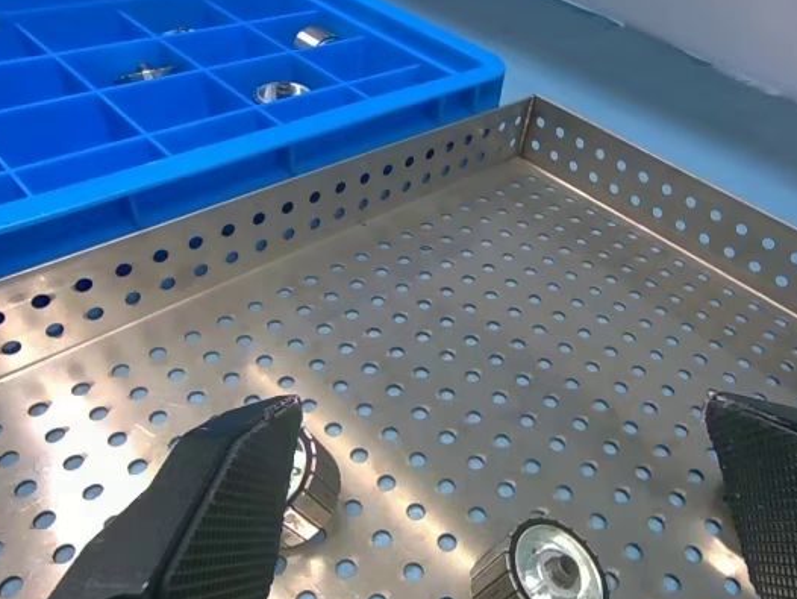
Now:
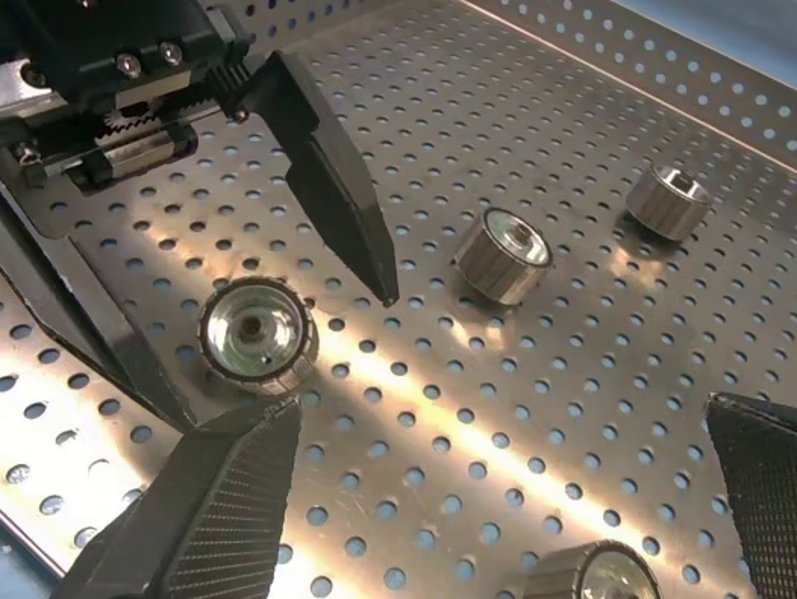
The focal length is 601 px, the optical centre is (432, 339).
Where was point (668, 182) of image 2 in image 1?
hidden
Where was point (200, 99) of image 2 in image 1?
moved
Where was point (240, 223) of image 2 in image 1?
hidden
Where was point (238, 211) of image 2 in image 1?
hidden
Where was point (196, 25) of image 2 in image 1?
moved
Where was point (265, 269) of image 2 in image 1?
hidden
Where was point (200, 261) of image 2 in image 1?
hidden
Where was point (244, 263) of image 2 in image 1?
hidden
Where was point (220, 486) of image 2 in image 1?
on the gripper
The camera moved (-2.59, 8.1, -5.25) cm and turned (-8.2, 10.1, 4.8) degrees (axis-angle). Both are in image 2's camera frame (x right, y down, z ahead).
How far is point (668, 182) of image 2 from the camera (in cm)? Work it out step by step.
Match in image 1: hidden, so can't triangulate
Depth ~ 31.3 cm
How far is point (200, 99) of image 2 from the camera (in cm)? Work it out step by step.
Match in image 1: it moved, so can't triangulate
Depth ~ 17.1 cm
